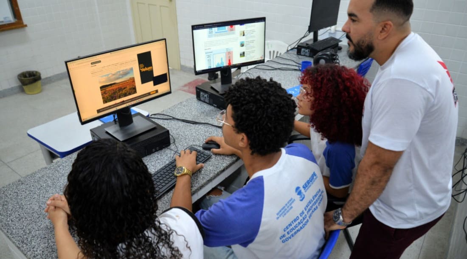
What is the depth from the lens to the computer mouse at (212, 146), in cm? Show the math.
Edge pixels: (202, 147), (219, 144)
Actual span across the view ≈ 9.1 cm
Span in the image = √((219 - 202)² + (147 - 144)²) = 17 px
Focal length ≈ 320 px
Distance = focal length · actual span / span in the image = 320 · 9.1 / 17 = 171.3 cm
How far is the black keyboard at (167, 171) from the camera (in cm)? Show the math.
Edge pixels: (155, 197), (210, 153)
Actual span across the view ≈ 31.1 cm
Span in the image = √((210 - 155)² + (197 - 153)²) = 70 px
Distance = focal length · actual span / span in the image = 320 · 31.1 / 70 = 142.2 cm
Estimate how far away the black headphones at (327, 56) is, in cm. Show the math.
Edge pixels: (313, 59), (338, 57)
Actual span across the view ≈ 18.9 cm
Span in the image = √((338 - 313)² + (59 - 57)²) = 25 px
Distance = focal length · actual span / span in the image = 320 · 18.9 / 25 = 241.9 cm
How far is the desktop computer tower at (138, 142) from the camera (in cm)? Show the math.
Edge pixels: (90, 130), (170, 144)
Actual span across the view ≈ 40.1 cm
Span in the image = √((170 - 90)² + (144 - 130)²) = 81 px
Distance = focal length · actual span / span in the image = 320 · 40.1 / 81 = 158.4 cm
